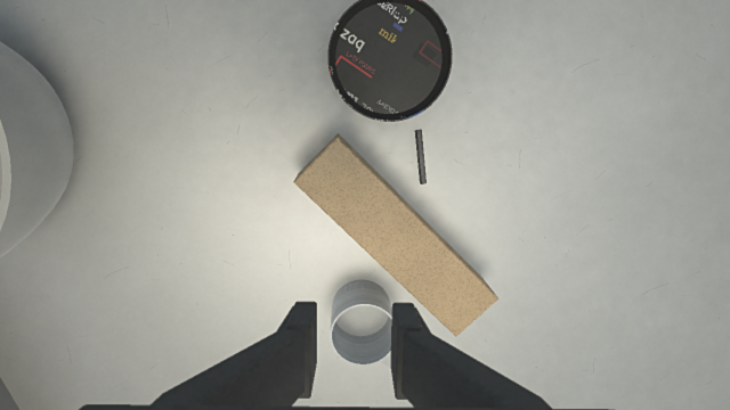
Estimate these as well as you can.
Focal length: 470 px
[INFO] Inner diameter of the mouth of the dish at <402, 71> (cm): 7.6
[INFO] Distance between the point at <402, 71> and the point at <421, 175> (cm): 7.0
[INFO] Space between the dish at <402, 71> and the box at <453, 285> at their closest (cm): 1.8
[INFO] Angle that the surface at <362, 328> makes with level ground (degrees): 0
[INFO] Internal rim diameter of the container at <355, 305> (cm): 4.1
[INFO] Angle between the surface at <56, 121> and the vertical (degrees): 13
